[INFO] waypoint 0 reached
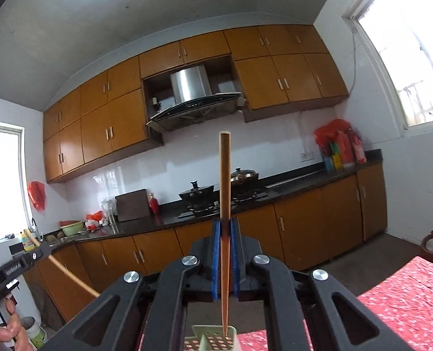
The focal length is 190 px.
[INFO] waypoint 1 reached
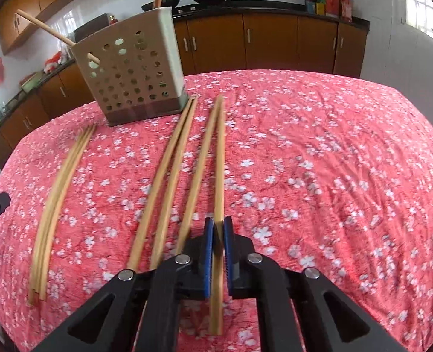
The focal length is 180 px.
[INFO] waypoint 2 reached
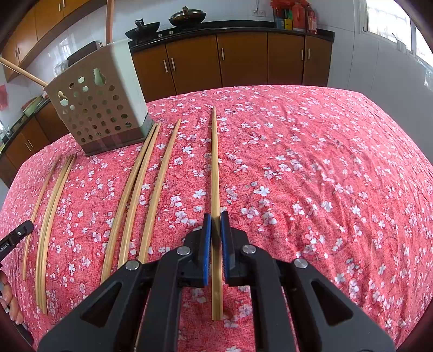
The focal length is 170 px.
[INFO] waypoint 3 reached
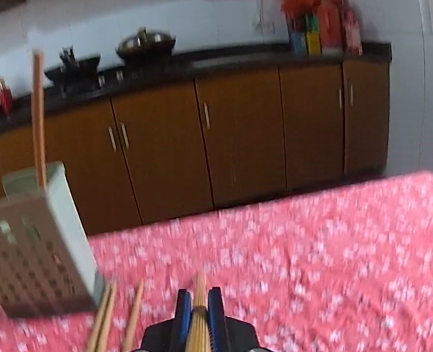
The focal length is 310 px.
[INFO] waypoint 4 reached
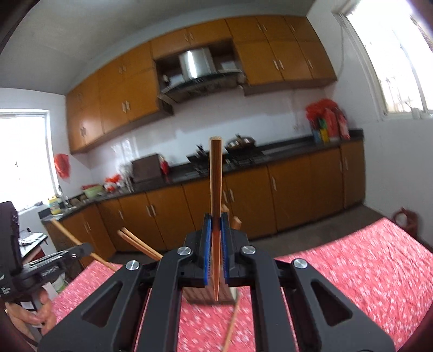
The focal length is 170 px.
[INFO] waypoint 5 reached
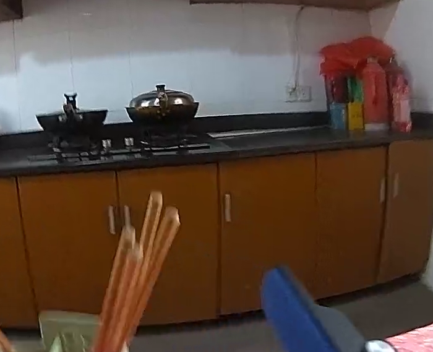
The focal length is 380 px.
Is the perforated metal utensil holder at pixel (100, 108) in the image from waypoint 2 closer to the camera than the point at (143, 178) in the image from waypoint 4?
yes
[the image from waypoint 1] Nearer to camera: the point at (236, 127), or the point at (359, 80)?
the point at (236, 127)
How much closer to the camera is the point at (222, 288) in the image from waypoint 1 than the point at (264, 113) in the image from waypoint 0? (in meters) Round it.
1.6 m
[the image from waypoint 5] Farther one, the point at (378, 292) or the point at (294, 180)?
the point at (378, 292)
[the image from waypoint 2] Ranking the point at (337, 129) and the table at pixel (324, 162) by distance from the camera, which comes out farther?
the point at (337, 129)
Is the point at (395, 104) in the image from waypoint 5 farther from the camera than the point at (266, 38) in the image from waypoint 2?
yes
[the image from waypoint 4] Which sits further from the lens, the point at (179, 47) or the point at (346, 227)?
the point at (179, 47)
